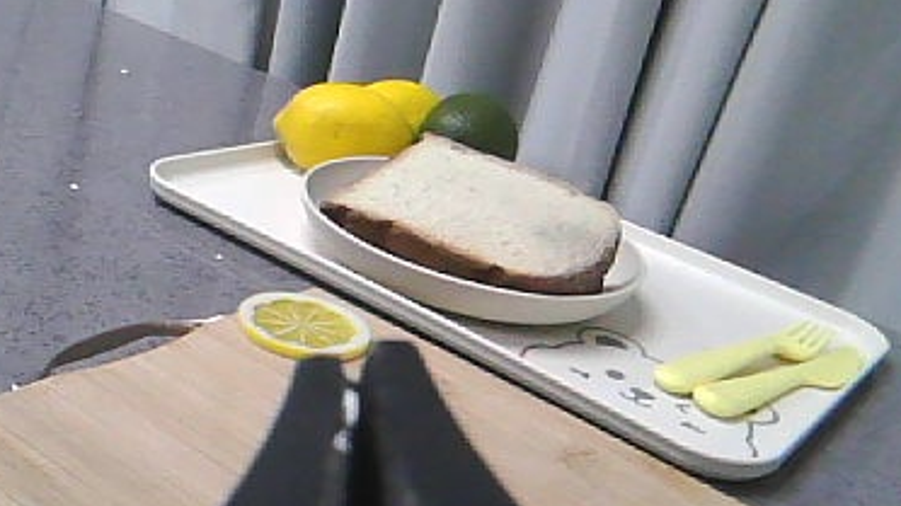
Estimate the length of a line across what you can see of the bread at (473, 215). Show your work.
Physical size ≈ 13.8 cm
Edge pixels: (365, 177), (609, 264)
Size in pixels = sqrt((609 - 365)^2 + (264 - 177)^2) = 259 px
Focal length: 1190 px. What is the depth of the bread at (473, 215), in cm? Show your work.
Distance from the camera = focal length * physical size / size in pixels = 1190 * 13.8 / 259 = 63.4 cm
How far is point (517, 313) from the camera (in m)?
0.579
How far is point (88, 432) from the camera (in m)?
0.405
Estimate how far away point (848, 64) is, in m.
0.787
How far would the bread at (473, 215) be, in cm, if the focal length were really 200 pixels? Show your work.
Distance from the camera = focal length * physical size / size in pixels = 200 * 13.8 / 259 = 10.7 cm
